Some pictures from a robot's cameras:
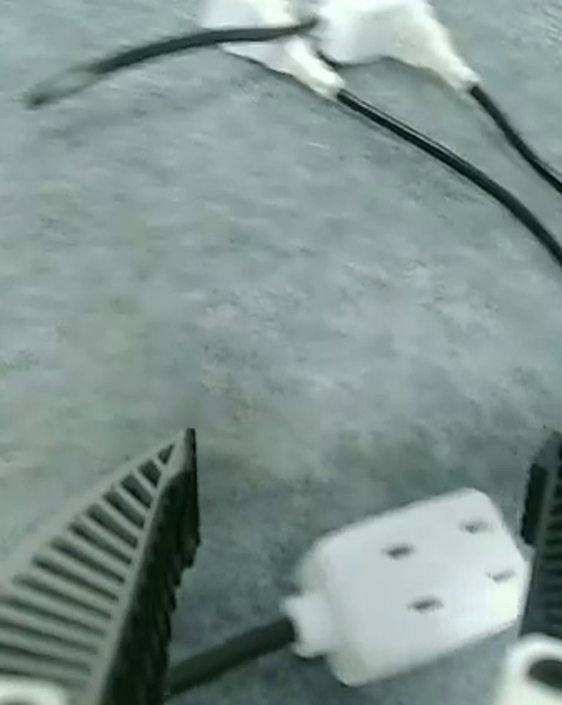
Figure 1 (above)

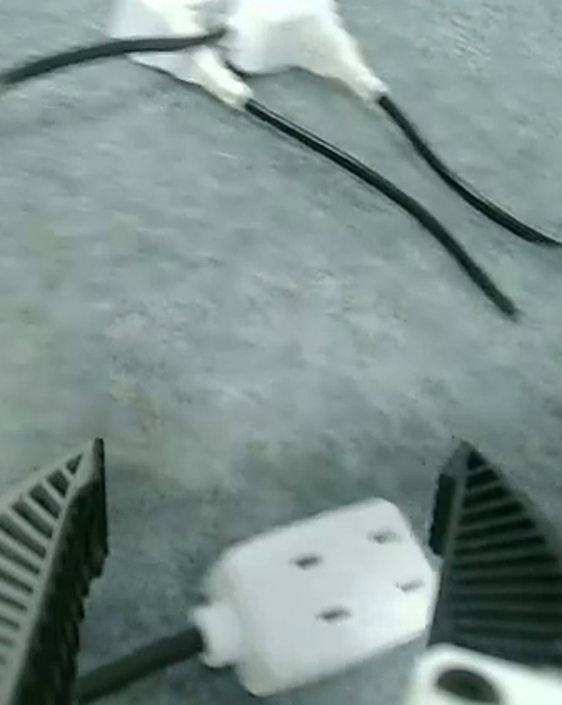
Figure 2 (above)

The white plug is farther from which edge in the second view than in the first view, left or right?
Right
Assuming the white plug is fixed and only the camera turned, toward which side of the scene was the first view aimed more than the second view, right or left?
Left
